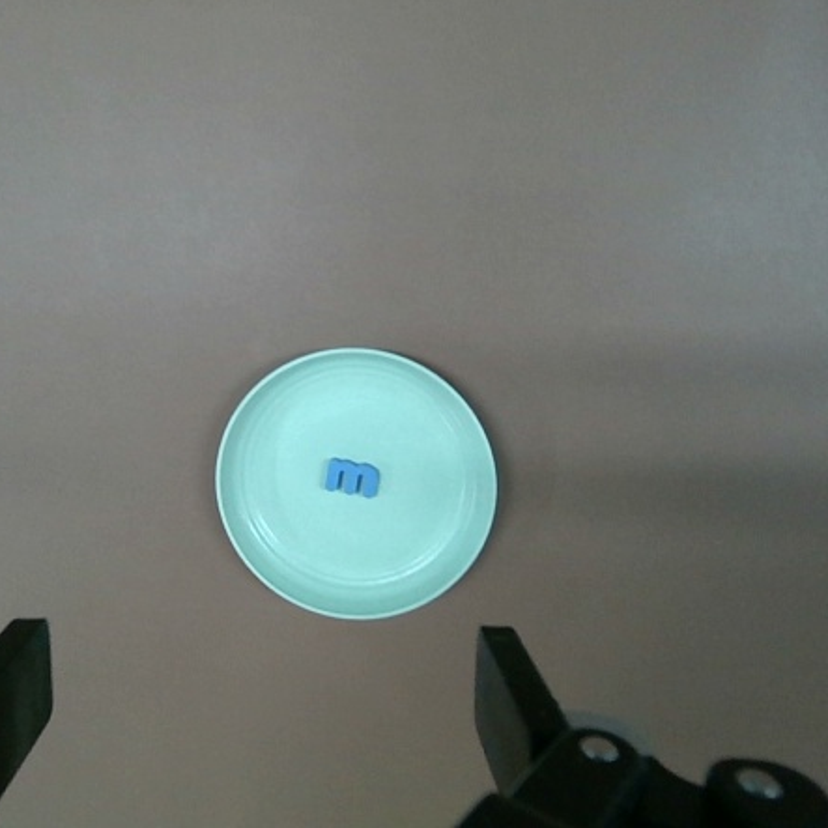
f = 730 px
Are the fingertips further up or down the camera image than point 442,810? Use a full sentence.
In the camera image, the fingertips appear further up.

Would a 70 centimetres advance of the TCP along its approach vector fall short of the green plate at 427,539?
no

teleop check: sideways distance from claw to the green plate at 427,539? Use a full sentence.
The arm's lateral step to align the jaws with the green plate at 427,539 is 3.8 inches right.

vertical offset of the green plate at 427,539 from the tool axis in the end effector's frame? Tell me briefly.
The gripper should go 3.2 inches down.

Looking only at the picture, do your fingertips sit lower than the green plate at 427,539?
Yes.

